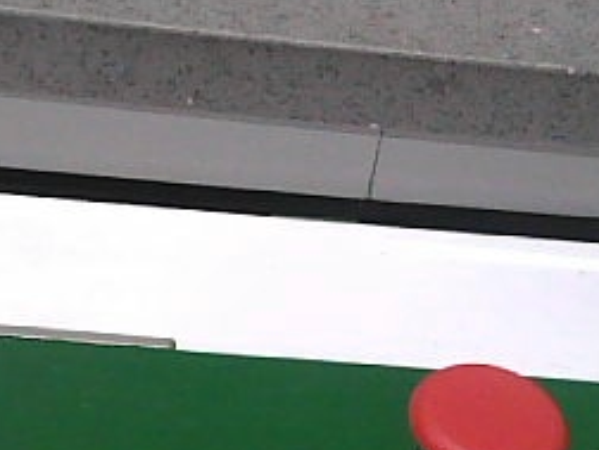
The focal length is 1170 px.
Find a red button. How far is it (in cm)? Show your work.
Pixel: (483, 420)
Edge pixels: (412, 425), (566, 425)
Apparent size = 566 - 412 = 154 px
True size ~ 3.9 cm
Depth = focal length * true size / apparent size = 1170 * 3.9 / 154 = 29.6 cm
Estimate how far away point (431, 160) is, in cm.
55.2
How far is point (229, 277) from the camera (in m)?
0.532
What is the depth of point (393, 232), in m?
0.570
